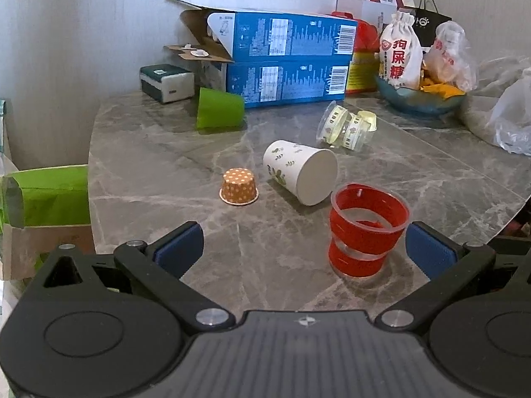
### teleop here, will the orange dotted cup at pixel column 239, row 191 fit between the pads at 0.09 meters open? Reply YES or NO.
YES

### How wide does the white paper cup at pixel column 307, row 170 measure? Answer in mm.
Approximately 60 millimeters.

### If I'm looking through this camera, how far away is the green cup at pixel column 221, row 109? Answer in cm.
It's roughly 52.7 centimeters from the lens.

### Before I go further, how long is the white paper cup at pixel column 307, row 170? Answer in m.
It's about 0.093 meters long.

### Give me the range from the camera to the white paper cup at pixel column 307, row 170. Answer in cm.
Around 35.4 centimeters.

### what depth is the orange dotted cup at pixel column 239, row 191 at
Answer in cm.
36.3 centimeters.

